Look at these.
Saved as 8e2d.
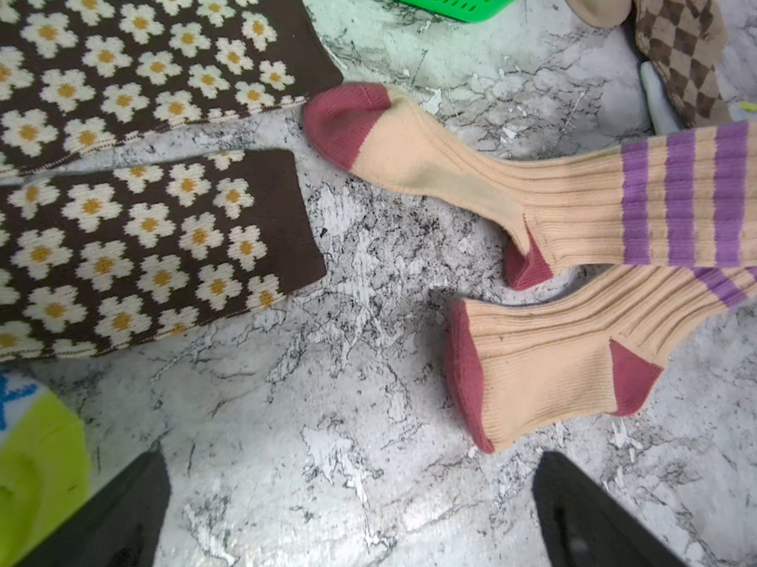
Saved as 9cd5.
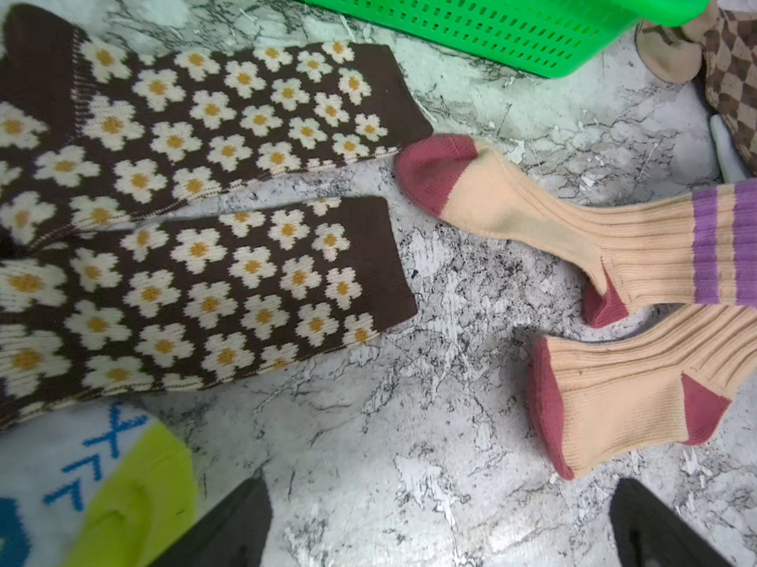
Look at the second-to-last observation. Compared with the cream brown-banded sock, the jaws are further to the left in the image.
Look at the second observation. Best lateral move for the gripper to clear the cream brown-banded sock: left.
